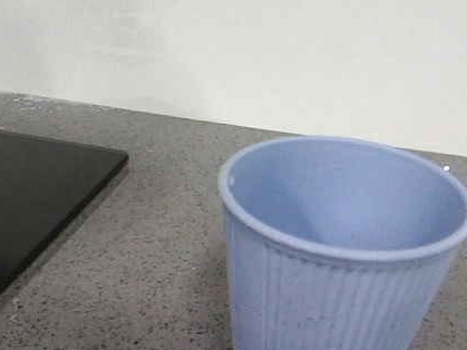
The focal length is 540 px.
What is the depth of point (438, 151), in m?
0.466
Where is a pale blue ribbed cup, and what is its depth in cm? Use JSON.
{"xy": [346, 229], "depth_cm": 22.2}
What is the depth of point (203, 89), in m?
0.488
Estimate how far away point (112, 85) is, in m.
0.503
